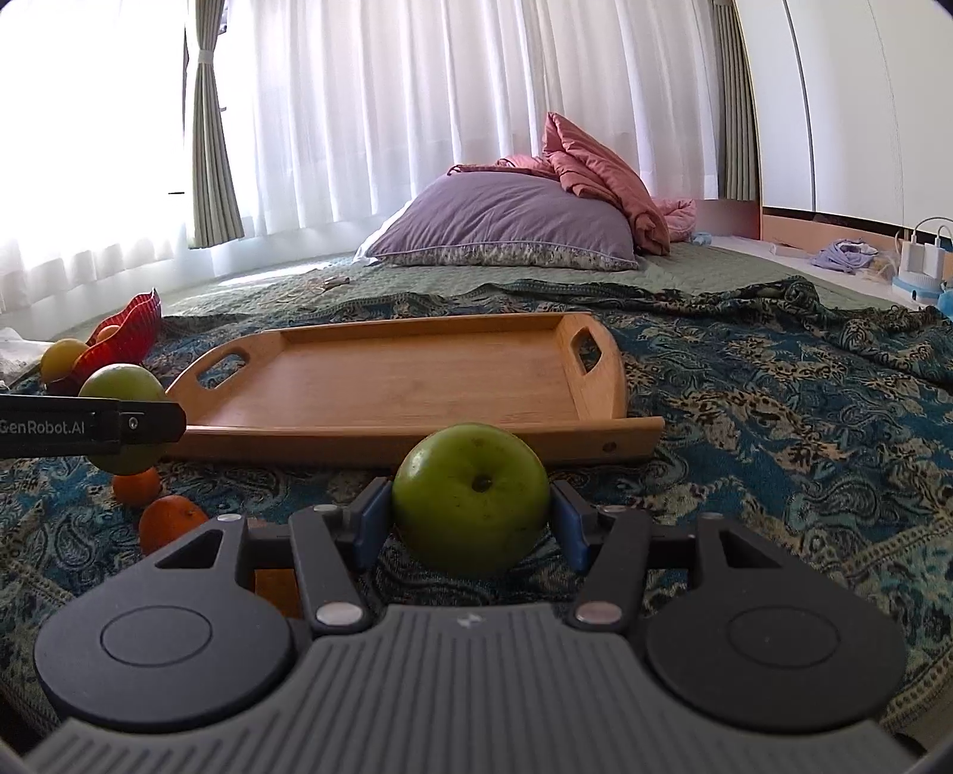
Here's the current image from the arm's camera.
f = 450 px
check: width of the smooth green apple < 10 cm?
yes

